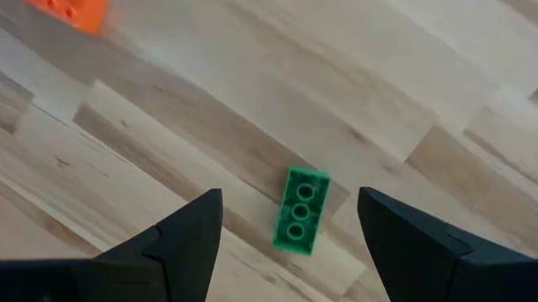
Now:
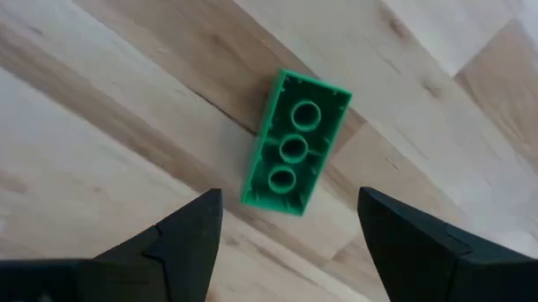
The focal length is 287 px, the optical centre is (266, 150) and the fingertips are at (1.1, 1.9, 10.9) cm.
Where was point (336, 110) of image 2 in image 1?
[323, 188]
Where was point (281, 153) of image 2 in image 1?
[293, 215]
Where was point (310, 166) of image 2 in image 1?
[313, 223]
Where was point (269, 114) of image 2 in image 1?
[284, 192]
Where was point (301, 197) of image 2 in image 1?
[309, 243]
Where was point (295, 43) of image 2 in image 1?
[299, 150]
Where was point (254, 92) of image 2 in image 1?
[276, 178]
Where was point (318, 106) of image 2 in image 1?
[313, 186]
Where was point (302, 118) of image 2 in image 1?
[304, 194]
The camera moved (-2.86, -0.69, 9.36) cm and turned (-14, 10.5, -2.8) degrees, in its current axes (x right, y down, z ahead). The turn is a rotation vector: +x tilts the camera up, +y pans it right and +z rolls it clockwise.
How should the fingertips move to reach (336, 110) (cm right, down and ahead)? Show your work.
In image 1: (323, 188)
Lens distortion: small
Corrected for the turn = (323, 188) rotated by (14, -10.5, 2.8) degrees = (269, 119)
Shift in x = 269 - 336 = -67 px
Pixels from centre = 269 - 266 = 3 px
Depth = (focal length · move right - pixels from centre · move ahead) / shift = (287 · (-2.86) - 3 · 9.36) / (-67) = (-820.82 - 28.08) / (-67) = -848.9 / (-67) = 12.7 cm
Right of the camera = (x - centre x) · depth / focal length = (336 - 266) · 12.7 / 287 = 3.1 cm
Down from the camera = (y - centre y) · depth / focal length = (110 - 150) · 12.7 / 287 = -1.8 cm
Offset = (right, down, depth) - fingertips = (3.1, -1.8, 12.7) - (1.1, 1.9, 10.9) = (2.0, -3.7, 1.8) cm
Between the fingers? no
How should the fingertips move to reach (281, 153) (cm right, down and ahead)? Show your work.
In image 1: (293, 215)
Lens distortion: small
Corrected for the turn = (293, 215) rotated by (14, -10.5, 2.8) degrees = (239, 144)
Shift in x = 239 - 281 = -42 px
Pixels from centre = 239 - 266 = -27 px
Depth = (focal length · move right - pixels from centre · move ahead) / shift = (287 · (-2.86) - (-27) · 9.36) / (-42) = (-820.82 - (-252.72)) / (-42) = -568.1 / (-42) = 13.5 cm
Right of the camera = (x - centre x) · depth / focal length = (281 - 266) · 13.5 / 287 = 0.7 cm
Down from the camera = (y - centre y) · depth / focal length = (153 - 150) · 13.5 / 287 = 0.1 cm
Offset = (right, down, depth) - fingertips = (0.7, 0.1, 13.5) - (1.1, 1.9, 10.9) = (-0.4, -1.8, 2.6) cm
Between the fingers? no
